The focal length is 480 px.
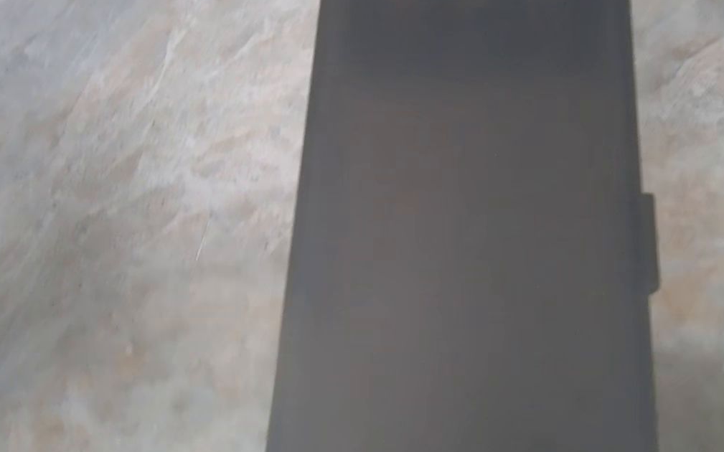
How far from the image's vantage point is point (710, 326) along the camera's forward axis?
0.143 meters

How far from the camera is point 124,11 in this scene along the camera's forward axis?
34.2 cm

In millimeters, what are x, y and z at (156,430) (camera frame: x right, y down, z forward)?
(-82, 79, 214)

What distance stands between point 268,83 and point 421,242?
19.7cm

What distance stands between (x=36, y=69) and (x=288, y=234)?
0.757ft

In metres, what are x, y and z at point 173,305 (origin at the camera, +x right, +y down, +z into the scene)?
(-0.082, 0.035, 0.236)

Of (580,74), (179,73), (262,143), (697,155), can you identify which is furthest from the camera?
(179,73)

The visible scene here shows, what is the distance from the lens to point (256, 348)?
0.688 ft

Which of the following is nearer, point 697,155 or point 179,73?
point 697,155

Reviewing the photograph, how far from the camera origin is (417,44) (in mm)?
109

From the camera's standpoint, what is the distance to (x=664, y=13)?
194 millimetres

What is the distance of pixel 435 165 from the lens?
3.90 inches

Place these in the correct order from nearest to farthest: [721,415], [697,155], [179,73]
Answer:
[721,415] → [697,155] → [179,73]

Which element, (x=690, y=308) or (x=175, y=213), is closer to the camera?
(x=690, y=308)

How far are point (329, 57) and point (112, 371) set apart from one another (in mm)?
184

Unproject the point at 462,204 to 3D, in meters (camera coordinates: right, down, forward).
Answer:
(0.020, -0.004, 0.094)

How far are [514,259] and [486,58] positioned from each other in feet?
0.138

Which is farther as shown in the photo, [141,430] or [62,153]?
[62,153]

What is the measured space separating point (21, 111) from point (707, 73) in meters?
0.379

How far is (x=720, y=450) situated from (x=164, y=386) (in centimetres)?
21.3

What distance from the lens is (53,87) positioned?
33.7 centimetres

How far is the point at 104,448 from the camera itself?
22.0 cm

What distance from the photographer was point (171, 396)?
217mm
